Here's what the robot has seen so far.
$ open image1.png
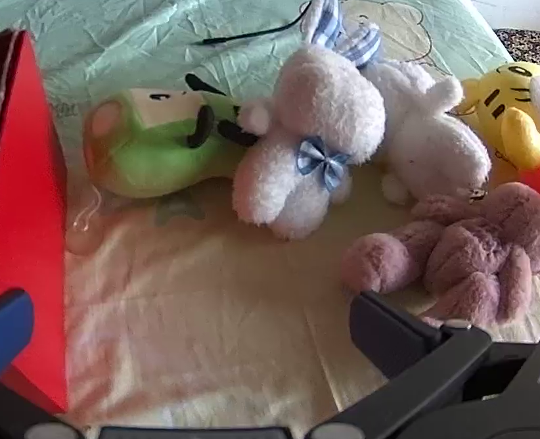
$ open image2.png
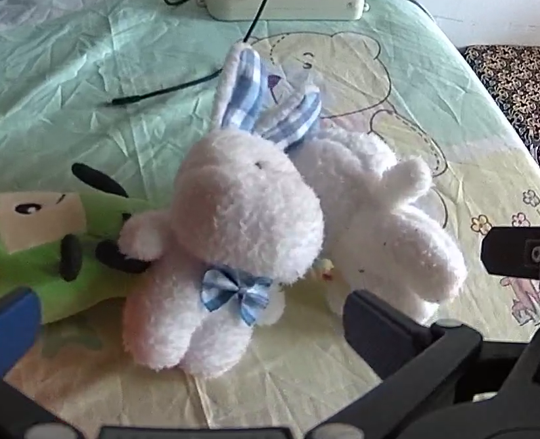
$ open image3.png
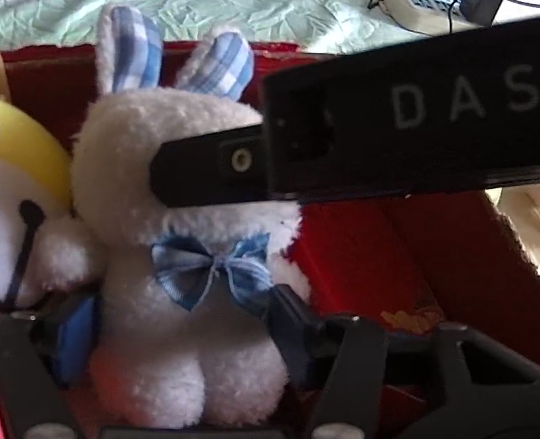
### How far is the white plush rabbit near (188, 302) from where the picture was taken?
From the lens, the white plush rabbit near (188, 302) is about 139 mm away.

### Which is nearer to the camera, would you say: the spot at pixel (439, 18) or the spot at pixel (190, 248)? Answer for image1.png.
From the camera's viewpoint, the closer of the spot at pixel (439, 18) and the spot at pixel (190, 248) is the spot at pixel (190, 248).

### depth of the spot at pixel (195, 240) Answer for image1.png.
Relative to the camera, the spot at pixel (195, 240) sits at a depth of 325 mm.

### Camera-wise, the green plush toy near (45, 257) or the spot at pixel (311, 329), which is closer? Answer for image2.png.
From the camera's viewpoint, the closer of the green plush toy near (45, 257) and the spot at pixel (311, 329) is the green plush toy near (45, 257).

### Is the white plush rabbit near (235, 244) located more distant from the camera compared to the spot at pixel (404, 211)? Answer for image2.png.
nope

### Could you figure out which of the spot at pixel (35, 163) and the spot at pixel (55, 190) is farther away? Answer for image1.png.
Between the spot at pixel (35, 163) and the spot at pixel (55, 190), the one lying at greater depth is the spot at pixel (55, 190).

